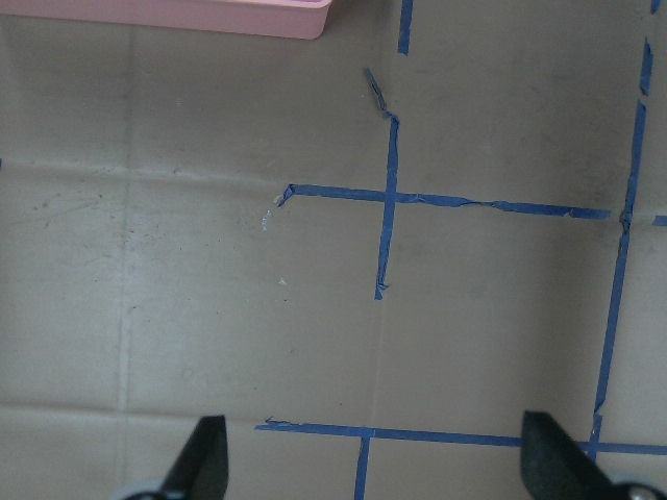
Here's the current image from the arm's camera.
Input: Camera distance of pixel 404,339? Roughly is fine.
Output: ~0.49 meters
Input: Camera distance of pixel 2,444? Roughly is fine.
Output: ~0.49 meters
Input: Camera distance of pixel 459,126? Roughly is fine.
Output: ~0.47 meters
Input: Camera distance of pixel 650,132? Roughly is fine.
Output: ~0.47 meters
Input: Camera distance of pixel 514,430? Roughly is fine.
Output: ~0.50 meters
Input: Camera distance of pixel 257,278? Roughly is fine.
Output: ~0.48 meters
